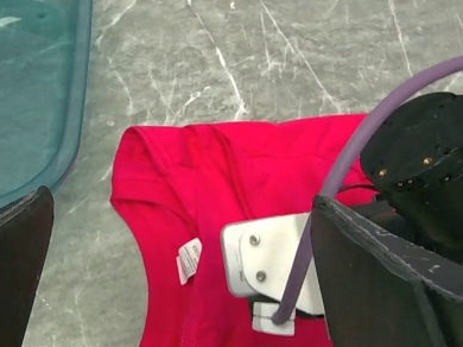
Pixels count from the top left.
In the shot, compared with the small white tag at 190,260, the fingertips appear higher.
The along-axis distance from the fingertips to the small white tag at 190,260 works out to 0.088 meters.
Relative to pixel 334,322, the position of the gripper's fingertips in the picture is higher.
